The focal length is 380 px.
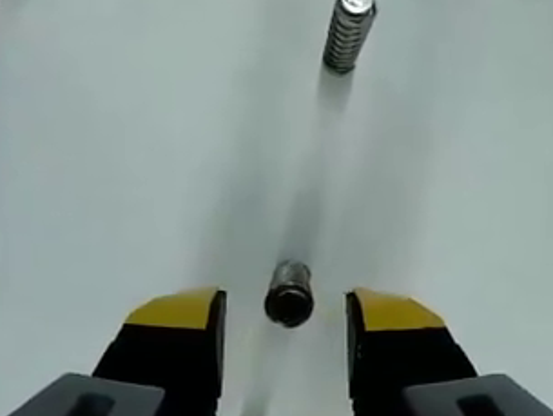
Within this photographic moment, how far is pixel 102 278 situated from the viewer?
0.581 feet

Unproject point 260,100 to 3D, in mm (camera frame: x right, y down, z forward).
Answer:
(-8, -50, 174)

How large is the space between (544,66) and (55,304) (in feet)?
0.982

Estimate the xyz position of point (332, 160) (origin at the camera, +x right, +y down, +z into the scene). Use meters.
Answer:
(0.026, -0.021, 0.173)

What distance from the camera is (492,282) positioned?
170mm

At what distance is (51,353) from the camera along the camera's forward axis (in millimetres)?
178

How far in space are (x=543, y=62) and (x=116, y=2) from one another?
0.246 m

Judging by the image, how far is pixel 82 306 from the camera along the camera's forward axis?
17.8 cm

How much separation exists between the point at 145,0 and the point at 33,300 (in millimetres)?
177

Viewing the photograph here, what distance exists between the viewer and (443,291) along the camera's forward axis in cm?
17.1

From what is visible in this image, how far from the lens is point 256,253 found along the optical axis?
0.174m

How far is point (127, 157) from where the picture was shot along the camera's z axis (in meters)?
0.177

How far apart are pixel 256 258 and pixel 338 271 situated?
0.037 metres

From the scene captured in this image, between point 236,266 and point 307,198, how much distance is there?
0.044 metres

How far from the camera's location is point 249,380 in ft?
0.571

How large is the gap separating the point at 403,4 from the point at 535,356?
20.8cm

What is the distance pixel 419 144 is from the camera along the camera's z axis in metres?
0.171

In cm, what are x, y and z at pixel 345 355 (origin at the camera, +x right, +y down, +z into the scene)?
(3.2, 7.1, 17.3)
